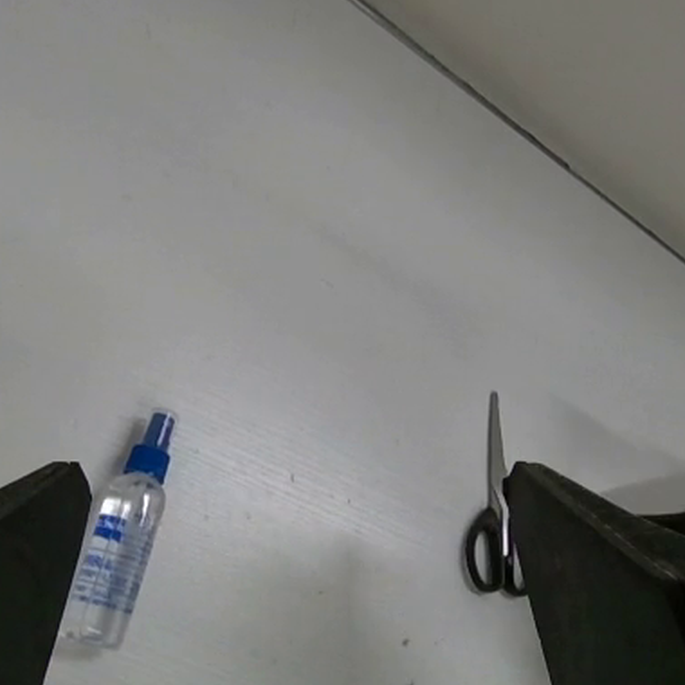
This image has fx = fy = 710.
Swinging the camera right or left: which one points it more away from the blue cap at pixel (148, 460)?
right
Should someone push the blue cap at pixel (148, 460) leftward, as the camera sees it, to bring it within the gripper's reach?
no
